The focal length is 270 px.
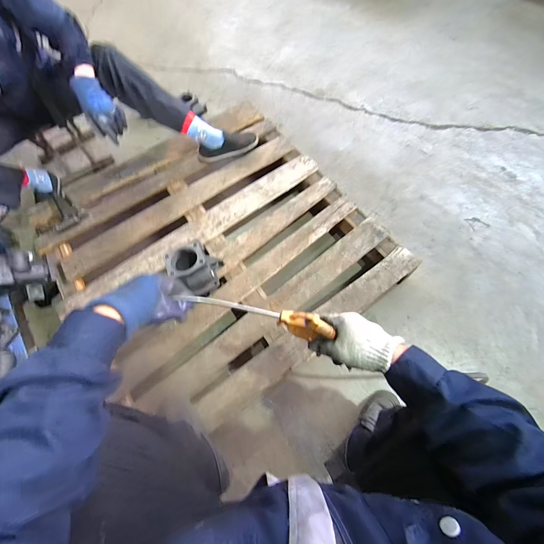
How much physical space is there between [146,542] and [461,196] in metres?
1.368

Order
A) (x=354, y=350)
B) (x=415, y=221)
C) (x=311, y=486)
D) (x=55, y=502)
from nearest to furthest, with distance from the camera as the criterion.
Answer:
(x=55, y=502), (x=311, y=486), (x=354, y=350), (x=415, y=221)

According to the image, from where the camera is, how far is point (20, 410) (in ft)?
0.789

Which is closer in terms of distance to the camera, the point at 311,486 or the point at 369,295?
the point at 311,486

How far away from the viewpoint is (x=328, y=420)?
742 millimetres

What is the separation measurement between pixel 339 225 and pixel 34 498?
0.960 meters

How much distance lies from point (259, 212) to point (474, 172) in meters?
0.946

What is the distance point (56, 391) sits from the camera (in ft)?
0.836

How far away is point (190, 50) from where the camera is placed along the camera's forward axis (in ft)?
5.376

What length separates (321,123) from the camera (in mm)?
1332

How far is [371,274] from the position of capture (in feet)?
2.636

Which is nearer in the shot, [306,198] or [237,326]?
[237,326]

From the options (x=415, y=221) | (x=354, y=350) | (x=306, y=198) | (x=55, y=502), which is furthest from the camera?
(x=415, y=221)

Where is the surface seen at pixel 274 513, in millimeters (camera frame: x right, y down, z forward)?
(3, 223, 248)

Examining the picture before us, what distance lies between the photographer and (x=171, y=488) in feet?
1.179

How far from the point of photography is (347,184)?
109.8cm

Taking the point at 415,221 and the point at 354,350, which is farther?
the point at 415,221

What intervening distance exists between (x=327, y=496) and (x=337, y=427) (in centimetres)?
51.9

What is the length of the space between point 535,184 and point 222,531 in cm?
151.7

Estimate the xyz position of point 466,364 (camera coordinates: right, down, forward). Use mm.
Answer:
(553, 264, 761)

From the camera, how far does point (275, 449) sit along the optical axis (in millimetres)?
731

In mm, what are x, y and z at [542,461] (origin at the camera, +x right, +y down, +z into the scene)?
(263, 184, 261)

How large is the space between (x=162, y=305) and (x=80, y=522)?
0.225m
